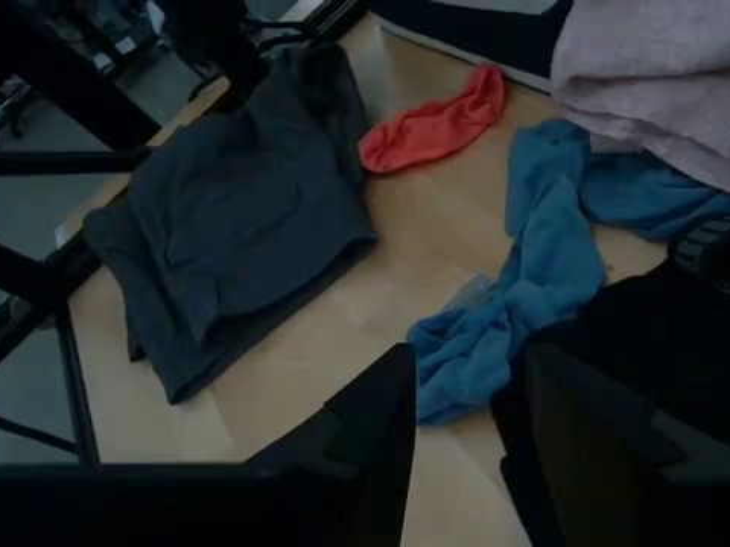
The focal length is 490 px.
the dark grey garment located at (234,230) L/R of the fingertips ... left
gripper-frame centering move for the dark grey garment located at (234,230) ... left: 18.8 cm, down: 6.7 cm
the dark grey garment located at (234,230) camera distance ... 46.0 cm
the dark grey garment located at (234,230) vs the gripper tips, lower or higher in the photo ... higher
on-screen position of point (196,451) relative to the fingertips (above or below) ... below
